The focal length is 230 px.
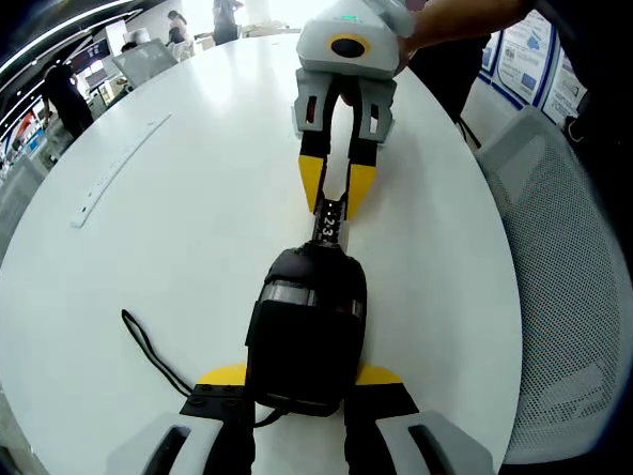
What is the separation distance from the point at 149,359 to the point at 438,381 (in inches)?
9.31

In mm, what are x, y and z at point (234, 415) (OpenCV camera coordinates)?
(-28, 60, 56)

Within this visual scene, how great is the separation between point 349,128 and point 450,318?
0.27 metres

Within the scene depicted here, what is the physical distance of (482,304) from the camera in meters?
0.16

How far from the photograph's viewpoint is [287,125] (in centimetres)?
29.9

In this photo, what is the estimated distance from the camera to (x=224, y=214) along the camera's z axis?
0.21 meters

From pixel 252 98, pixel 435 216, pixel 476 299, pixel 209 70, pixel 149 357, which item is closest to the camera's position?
pixel 149 357

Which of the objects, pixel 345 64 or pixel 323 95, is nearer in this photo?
pixel 345 64

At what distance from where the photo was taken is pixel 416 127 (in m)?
0.31

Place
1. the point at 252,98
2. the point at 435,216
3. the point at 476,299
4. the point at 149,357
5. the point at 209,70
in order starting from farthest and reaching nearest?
the point at 209,70 → the point at 252,98 → the point at 435,216 → the point at 476,299 → the point at 149,357

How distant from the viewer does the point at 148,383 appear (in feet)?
0.40

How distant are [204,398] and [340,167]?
24.1 cm

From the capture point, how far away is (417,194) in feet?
0.75

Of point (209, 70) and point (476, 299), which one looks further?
point (209, 70)

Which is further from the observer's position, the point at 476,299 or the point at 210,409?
the point at 476,299

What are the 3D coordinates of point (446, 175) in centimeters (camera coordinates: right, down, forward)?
(16.5, -8.0, 24.8)

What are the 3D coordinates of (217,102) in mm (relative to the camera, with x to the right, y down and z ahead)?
(-197, -278, 371)

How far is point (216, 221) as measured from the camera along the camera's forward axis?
0.21 metres

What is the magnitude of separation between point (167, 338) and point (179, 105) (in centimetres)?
50.7

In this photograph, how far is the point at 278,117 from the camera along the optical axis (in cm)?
31.4

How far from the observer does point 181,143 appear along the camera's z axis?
0.29m

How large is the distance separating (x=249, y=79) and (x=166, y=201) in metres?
0.41

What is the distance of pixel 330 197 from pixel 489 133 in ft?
6.80
